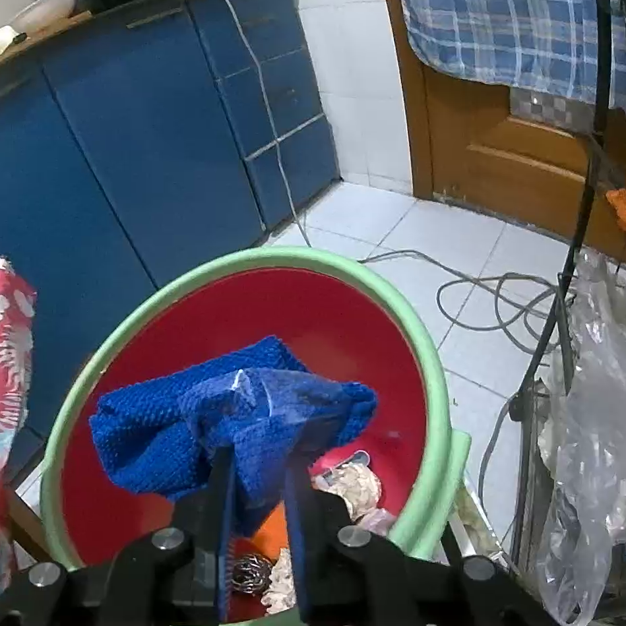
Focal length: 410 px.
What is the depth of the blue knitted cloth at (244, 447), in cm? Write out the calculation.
Real size ≈ 5.1 cm
Opposite edges: (214, 359), (267, 513)
Size in pixels = √((267 - 214)² + (513 - 359)²) = 163 px
Depth = focal length × real size / size in pixels = 410 × 5.1 / 163 = 12.8 cm
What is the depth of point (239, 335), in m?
0.323
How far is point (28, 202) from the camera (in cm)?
64.8
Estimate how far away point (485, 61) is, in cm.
65.0
